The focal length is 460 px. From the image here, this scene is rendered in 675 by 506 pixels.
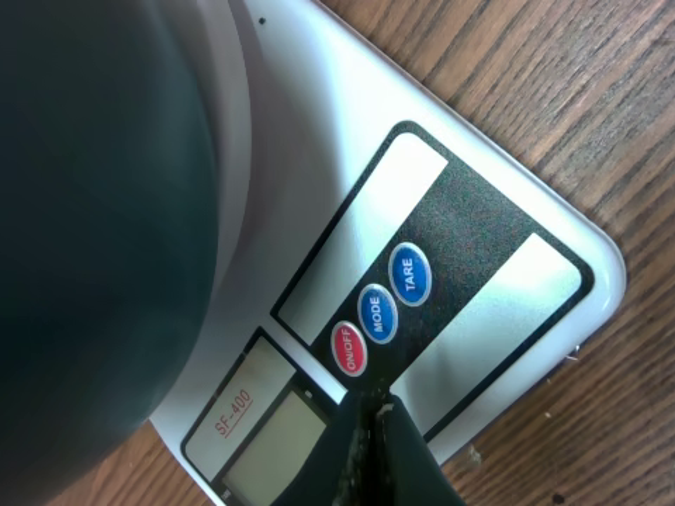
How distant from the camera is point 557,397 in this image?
0.360 ft

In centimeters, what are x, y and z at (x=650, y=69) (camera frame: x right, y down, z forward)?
(6.7, -3.9, 9.1)

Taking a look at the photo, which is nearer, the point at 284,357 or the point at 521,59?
the point at 521,59

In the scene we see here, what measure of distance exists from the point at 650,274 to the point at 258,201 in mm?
100

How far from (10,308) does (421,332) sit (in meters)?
0.080

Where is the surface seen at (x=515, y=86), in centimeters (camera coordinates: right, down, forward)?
(4.4, -4.1, 10.8)

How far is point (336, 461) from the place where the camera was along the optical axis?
6.5 centimetres

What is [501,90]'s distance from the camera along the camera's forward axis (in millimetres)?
110

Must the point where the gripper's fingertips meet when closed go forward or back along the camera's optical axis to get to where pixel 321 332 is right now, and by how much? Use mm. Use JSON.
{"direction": "forward", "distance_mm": 32}

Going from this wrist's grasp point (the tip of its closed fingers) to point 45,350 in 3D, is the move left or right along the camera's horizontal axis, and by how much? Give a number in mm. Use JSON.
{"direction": "left", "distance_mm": 49}

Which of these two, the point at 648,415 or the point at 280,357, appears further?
the point at 280,357

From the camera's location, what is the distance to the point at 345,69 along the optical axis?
0.363 ft

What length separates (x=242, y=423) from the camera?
14.9cm

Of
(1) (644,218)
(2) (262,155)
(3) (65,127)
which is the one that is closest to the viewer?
(3) (65,127)

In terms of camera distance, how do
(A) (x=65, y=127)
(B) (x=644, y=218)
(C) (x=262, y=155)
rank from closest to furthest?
(A) (x=65, y=127), (B) (x=644, y=218), (C) (x=262, y=155)

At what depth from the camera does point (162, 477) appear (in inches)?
8.57

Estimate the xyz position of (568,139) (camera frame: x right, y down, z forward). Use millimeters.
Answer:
(54, -26, 102)

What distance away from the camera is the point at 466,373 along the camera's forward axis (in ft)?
0.351

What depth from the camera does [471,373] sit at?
106 millimetres

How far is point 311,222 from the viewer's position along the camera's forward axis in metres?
0.121

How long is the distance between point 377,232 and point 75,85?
0.067m

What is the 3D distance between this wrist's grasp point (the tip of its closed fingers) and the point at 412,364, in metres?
0.023

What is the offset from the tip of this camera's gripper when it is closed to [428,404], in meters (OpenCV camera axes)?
(0.015, 0.004, 0.019)

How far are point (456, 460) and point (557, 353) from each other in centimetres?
5.1

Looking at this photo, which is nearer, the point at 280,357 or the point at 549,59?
the point at 549,59

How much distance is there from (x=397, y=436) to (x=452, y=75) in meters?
0.090
